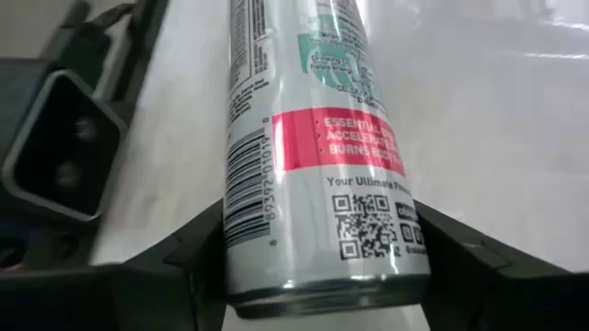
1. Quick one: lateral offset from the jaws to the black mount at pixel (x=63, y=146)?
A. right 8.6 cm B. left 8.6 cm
B
